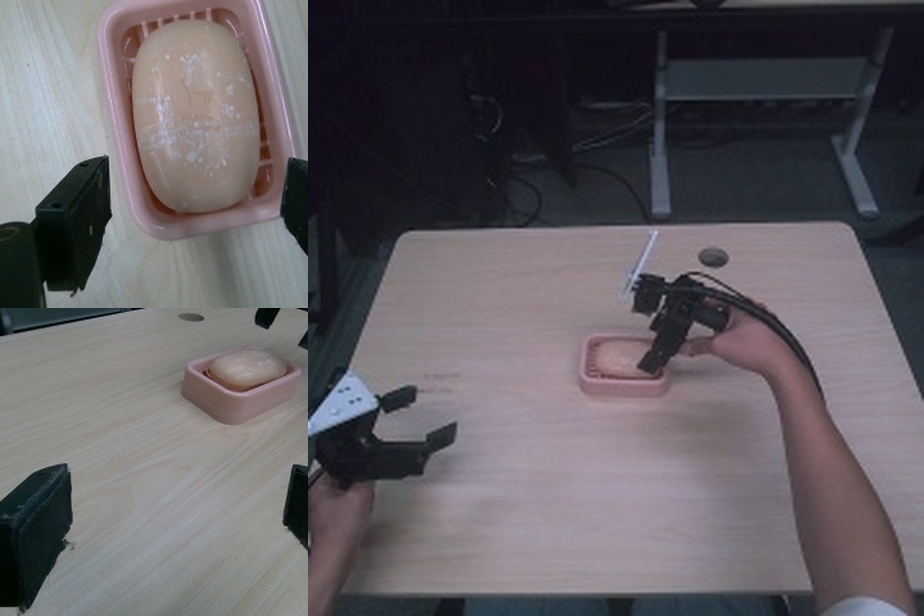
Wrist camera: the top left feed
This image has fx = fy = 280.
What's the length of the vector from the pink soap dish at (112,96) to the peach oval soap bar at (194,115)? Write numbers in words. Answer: Four centimetres.
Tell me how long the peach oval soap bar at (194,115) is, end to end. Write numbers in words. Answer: Nine centimetres.
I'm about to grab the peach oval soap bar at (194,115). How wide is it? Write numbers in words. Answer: Six centimetres.
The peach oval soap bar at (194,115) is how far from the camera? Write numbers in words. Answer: Twelve centimetres.
